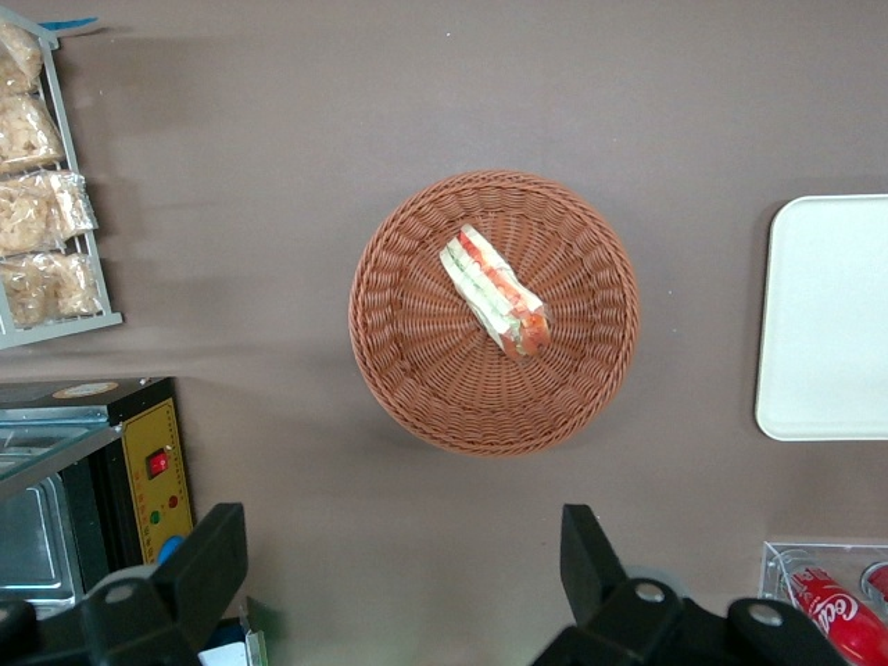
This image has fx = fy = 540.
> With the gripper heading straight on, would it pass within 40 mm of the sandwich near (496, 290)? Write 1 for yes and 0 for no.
0
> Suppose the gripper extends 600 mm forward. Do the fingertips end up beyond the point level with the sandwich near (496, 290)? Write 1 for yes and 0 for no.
1
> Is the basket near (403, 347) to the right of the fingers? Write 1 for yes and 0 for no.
0
